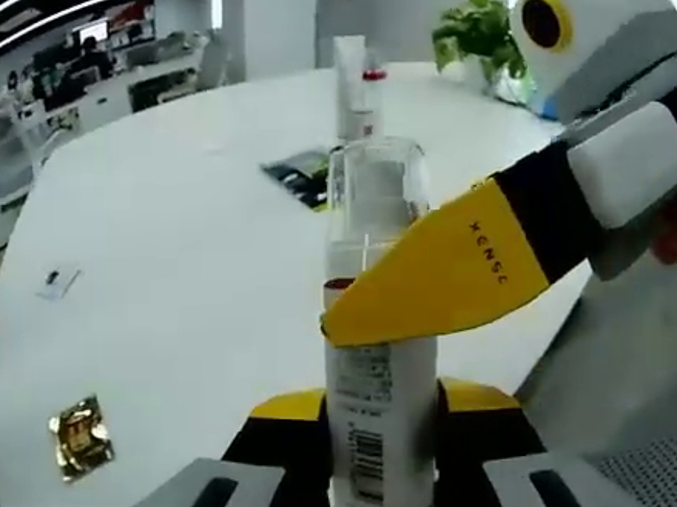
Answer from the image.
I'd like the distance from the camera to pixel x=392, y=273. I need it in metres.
That's 0.066 metres.

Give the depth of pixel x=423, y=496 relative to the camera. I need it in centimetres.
The depth is 7.8 centimetres.

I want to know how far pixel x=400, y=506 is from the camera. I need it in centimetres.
I'd estimate 7.6 centimetres.

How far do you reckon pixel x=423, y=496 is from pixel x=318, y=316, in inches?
Straight line: 7.5 inches.

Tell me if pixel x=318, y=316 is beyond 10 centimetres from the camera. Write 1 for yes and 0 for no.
1

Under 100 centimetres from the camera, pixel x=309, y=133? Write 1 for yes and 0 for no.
1

